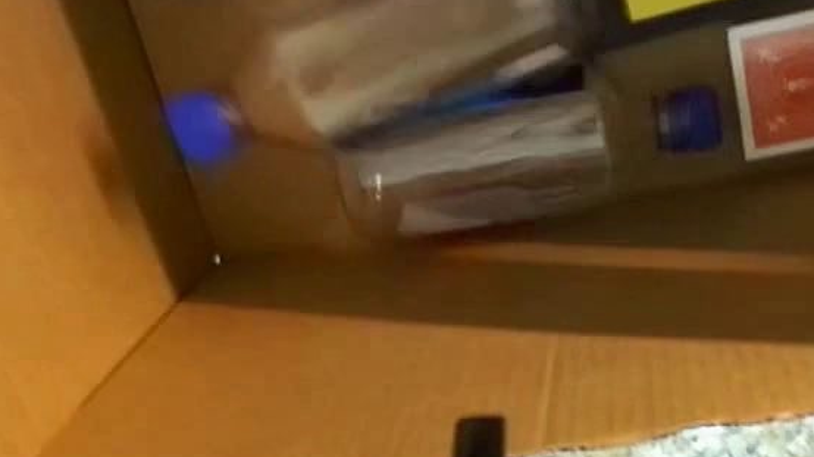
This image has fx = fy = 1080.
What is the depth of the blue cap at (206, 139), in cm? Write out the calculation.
Actual size ≈ 3.7 cm
Edge pixels: (193, 93), (214, 165)
Size in the image = √((214 - 193)² + (165 - 93)²) = 75 px
Distance = focal length · actual size / size in the image = 1080 · 3.7 / 75 = 53.3 cm
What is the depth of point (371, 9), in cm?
51.1
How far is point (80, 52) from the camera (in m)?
0.487
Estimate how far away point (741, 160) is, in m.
0.532
